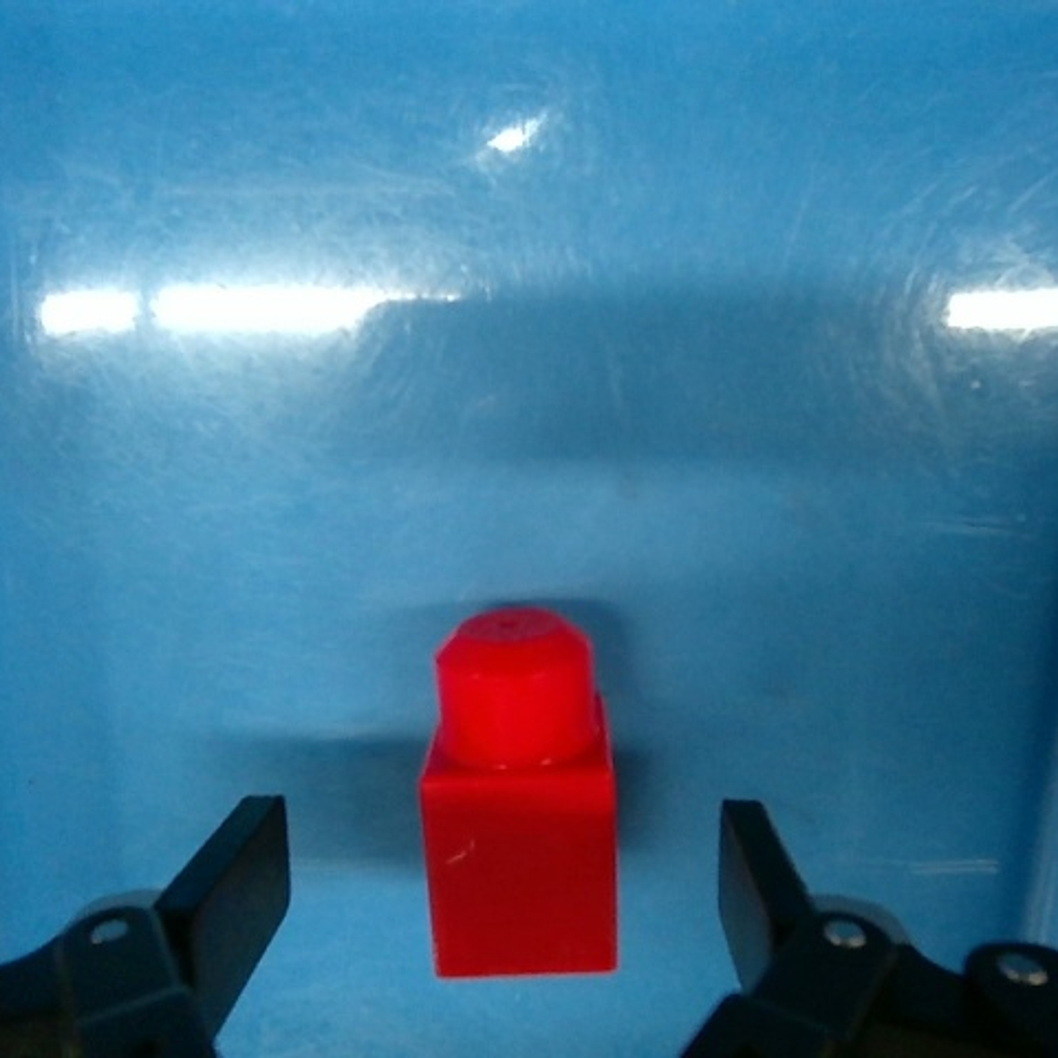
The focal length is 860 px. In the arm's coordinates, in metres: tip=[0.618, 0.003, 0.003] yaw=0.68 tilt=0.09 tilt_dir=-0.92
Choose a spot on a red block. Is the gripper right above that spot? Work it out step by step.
Red block: pixel (516, 829)
Where the gripper would land: (502, 861)
Gap right in the picture ≈ 0.005 m
Gap up in the picture ≈ 0.020 m
Picture right, in the arm's axes = (cos(yaw), sin(yaw)) = (cos(0.68), sin(0.68)) = (0.778, 0.629)
Picture up, in the arm's axes = (-sin(yaw), cos(yaw)) = (-0.629, 0.778)
Move = gap right × picture right + gap up × picture up = 0.005 × (0.778, 0.629) + 0.020 × (-0.629, 0.778) = (-0.009, 0.019) m
Target = tip + move = (0.618, 0.003) + (-0.009, 0.019) = (0.609, 0.022) m
Distance to move = √((-0.009)² + 0.019²) = 0.021 m
Lined up (within 0.02 m)? 0.021 ≥ 0.02, so no
